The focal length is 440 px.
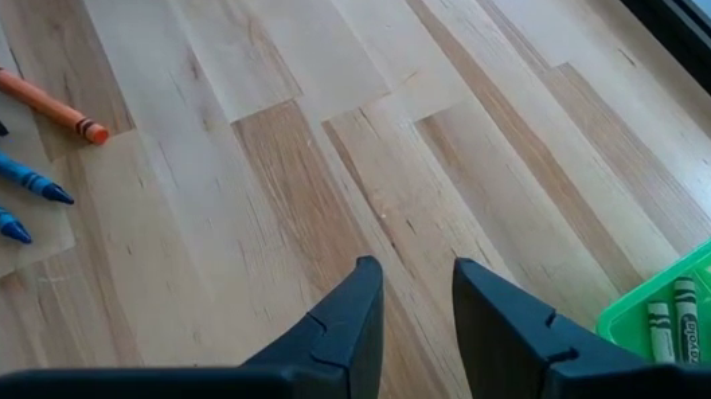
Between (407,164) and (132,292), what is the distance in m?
0.147

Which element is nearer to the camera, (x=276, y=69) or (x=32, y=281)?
(x=32, y=281)

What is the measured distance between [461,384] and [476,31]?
0.209 metres

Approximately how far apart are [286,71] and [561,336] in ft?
0.735

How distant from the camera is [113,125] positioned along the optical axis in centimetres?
23.7

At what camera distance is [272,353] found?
0.202 feet

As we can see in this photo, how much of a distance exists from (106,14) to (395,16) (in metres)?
0.173

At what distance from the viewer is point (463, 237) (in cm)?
22.0

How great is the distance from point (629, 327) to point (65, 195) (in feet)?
0.923

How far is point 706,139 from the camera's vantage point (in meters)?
0.250

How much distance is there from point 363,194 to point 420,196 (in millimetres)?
30

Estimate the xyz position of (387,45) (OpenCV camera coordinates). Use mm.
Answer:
(20, -95, 267)

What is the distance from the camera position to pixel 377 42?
0.267 metres

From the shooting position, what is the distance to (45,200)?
21.9 centimetres

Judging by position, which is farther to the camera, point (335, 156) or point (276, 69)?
point (276, 69)

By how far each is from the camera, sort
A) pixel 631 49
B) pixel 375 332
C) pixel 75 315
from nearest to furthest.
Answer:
pixel 375 332 → pixel 75 315 → pixel 631 49

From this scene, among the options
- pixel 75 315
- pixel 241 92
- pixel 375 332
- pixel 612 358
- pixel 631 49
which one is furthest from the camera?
pixel 631 49

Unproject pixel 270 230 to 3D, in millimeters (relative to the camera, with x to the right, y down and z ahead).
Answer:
(-41, 15, 218)

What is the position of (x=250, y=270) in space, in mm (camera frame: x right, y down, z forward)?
(-49, 34, 210)

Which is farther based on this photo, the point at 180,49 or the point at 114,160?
the point at 180,49

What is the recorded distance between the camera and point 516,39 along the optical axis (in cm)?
27.3

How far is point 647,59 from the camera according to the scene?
0.894ft

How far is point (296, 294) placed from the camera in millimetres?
206
